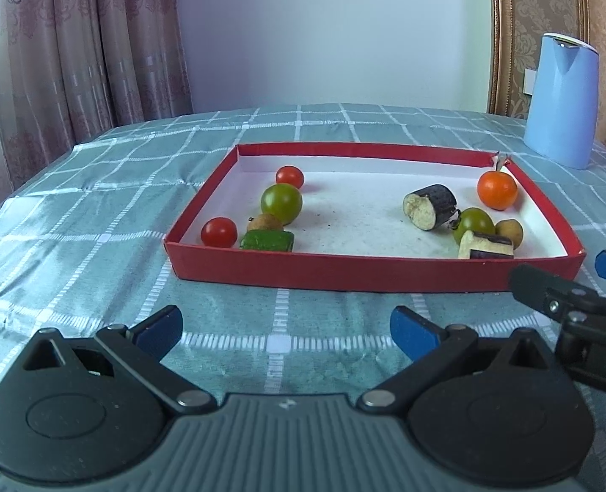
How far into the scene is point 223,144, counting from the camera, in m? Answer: roughly 0.447 m
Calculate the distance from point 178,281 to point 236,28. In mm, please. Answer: roughly 1201 mm
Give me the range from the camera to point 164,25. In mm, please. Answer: roughly 992 mm
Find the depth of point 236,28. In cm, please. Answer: roughly 100.9 cm
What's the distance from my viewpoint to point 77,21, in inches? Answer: roughly 21.9 in
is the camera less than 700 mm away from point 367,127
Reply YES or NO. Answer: YES
